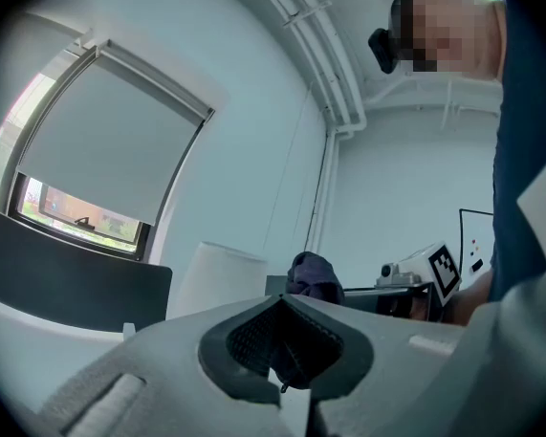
Okay, how far behind pixel 376,211 does pixel 376,104 sit? Answer: 0.193 meters
In this image, which is closer: pixel 348,163 or the shade near 219,278? Answer: the shade near 219,278
What's the distance between pixel 376,104 and the shade near 219,278? Answer: 2.537 meters
What depth does the camera see pixel 179,266 at? Answer: 0.476 meters
Estimate the distance between the camera and pixel 365,221. Answer: 1.250 meters
Which is further into the scene, pixel 387,284 or pixel 207,101? Answer: pixel 207,101
Calculate the distance from pixel 376,211 to pixel 348,163. Answer: 0.673 meters
What's the 3D distance pixel 365,221 to pixel 179,266? Answer: 1.483 meters
